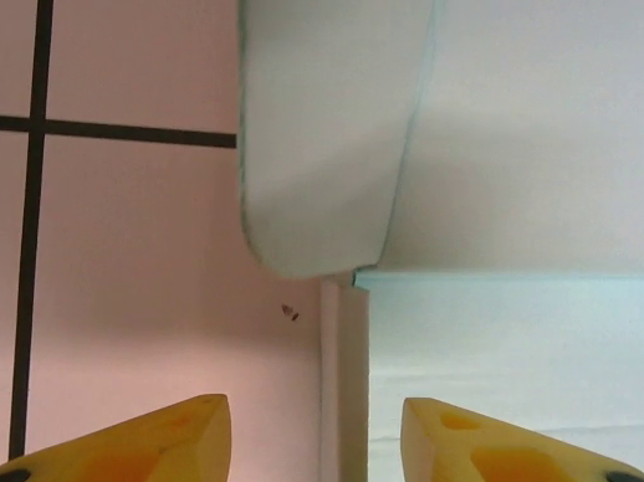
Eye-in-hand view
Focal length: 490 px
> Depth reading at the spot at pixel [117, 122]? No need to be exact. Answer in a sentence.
From the look of it, the spot at pixel [117, 122] is 0.13 m from the camera.
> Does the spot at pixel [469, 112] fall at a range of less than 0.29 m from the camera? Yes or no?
yes
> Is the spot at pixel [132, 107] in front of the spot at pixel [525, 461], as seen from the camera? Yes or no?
no
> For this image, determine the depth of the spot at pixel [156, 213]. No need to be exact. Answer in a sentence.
The range from the camera to the spot at pixel [156, 213] is 0.13 m.
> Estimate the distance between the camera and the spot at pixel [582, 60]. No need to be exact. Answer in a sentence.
The spot at pixel [582, 60] is at a depth of 0.13 m.
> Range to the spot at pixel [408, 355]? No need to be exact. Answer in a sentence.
The scene depth at the spot at pixel [408, 355] is 0.14 m.
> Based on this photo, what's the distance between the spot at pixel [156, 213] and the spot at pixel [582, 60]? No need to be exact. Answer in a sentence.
The estimated distance from the spot at pixel [582, 60] to the spot at pixel [156, 213] is 0.12 m.
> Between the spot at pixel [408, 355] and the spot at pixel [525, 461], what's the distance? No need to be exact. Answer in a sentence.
The spot at pixel [408, 355] and the spot at pixel [525, 461] sit about 0.06 m from each other.
